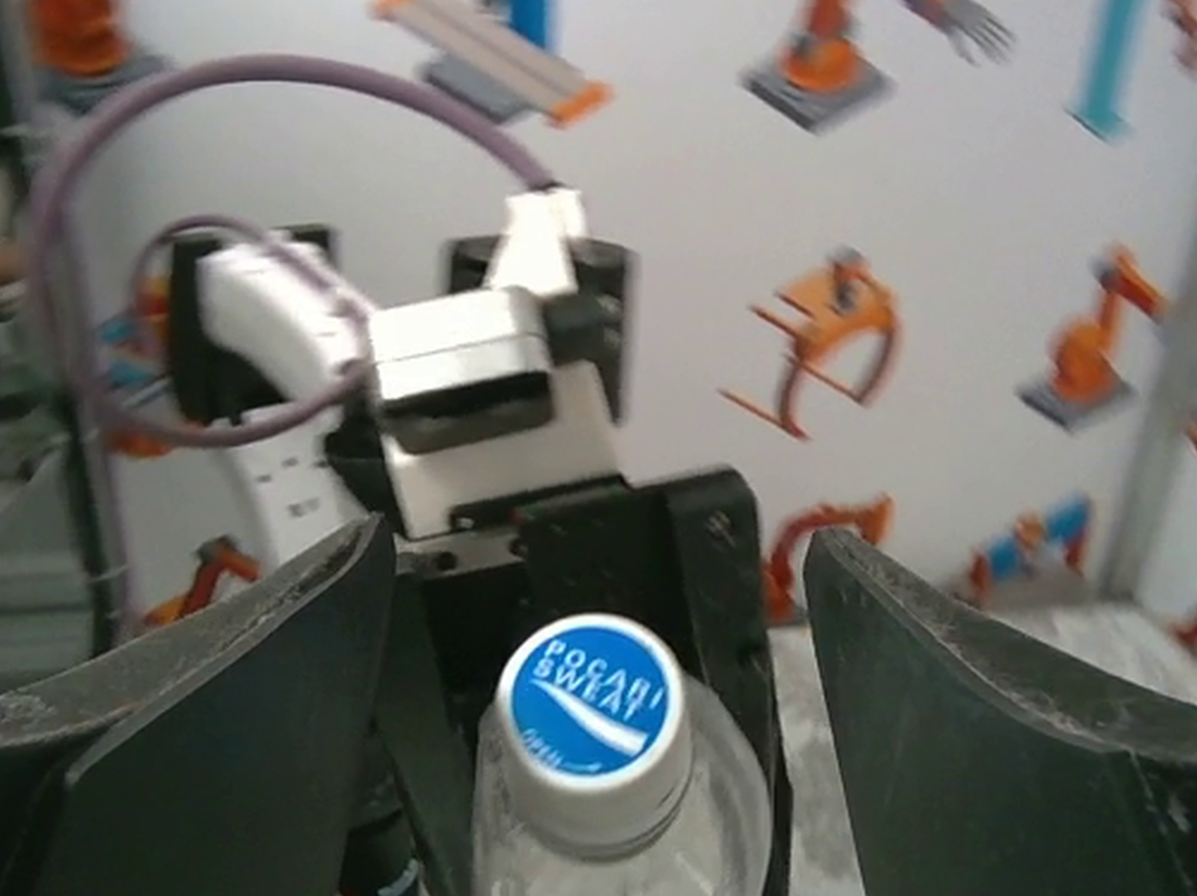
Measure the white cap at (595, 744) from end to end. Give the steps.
Actual span ≈ 3.5 cm
Endpoints: (581, 615), (608, 850)
Span in the image = √((608 - 581)² + (850 - 615)²) = 237 px
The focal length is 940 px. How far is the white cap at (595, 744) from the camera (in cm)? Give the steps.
Depth = focal length · actual span / span in the image = 940 · 3.5 / 237 = 13.9 cm
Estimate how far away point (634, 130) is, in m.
0.777
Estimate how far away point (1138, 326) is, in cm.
91.6
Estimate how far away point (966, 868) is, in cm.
8.3
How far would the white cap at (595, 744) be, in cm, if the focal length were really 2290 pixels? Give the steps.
Depth = focal length · actual span / span in the image = 2290 · 3.5 / 237 = 33.8 cm
